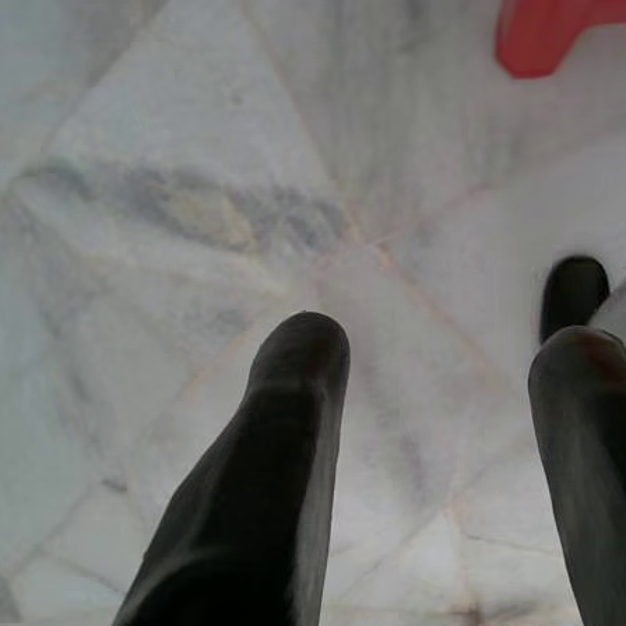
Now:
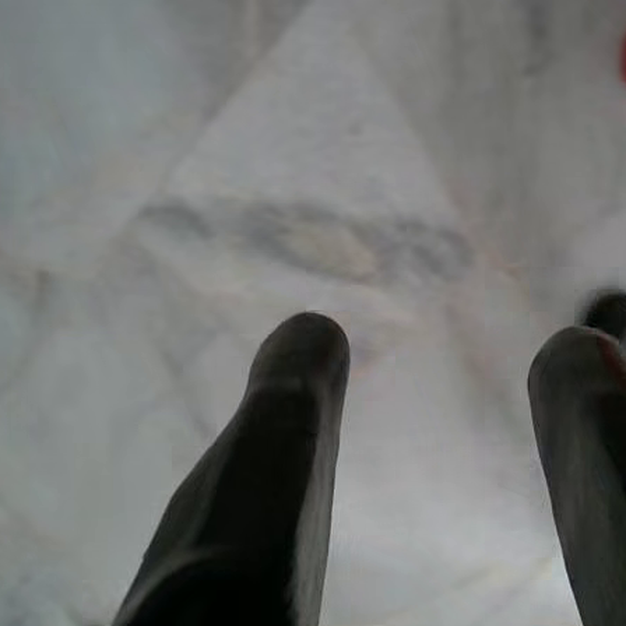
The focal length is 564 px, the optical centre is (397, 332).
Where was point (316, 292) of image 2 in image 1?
[193, 259]
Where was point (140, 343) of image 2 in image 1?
[21, 302]
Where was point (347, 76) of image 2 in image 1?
[229, 45]
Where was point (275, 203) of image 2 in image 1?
[157, 168]
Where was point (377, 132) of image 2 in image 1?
[258, 102]
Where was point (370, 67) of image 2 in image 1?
[253, 38]
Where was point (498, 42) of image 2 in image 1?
[376, 20]
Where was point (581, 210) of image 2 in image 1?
[452, 188]
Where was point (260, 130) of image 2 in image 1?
[144, 95]
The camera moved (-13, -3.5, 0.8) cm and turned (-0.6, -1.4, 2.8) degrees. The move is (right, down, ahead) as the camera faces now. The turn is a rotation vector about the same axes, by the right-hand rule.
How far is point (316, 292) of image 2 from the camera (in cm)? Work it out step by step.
Match in image 1: (193, 259)
Lens distortion: small
Corrected for the turn = (193, 259) rotated by (0.6, 1.4, -2.8) degrees = (205, 263)
Shift in x = 205 − 316 = -111 px
Pixels from centre = 205 − 397 = -192 px
Depth = (focal length × move right − pixels from centre × move ahead) ÷ shift = (564 × (-13) − (-192) × 0.8) ÷ (-111) = (-7332 − (-153.6)) ÷ (-111) = -7178.4 ÷ (-111) = 64.7 cm
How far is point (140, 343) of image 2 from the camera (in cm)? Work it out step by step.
Match in image 1: (21, 302)
Lens distortion: small
Corrected for the turn = (21, 302) rotated by (0.6, 1.4, -2.8) degrees = (39, 314)
Shift in x = 39 − 140 = -101 px
Pixels from centre = 39 − 397 = -358 px
Depth = (focal length × move right − pixels from centre × move ahead) ÷ shift = (564 × (-13) − (-358) × 0.8) ÷ (-101) = (-7332 − (-286.4)) ÷ (-101) = -7045.6 ÷ (-101) = 69.8 cm
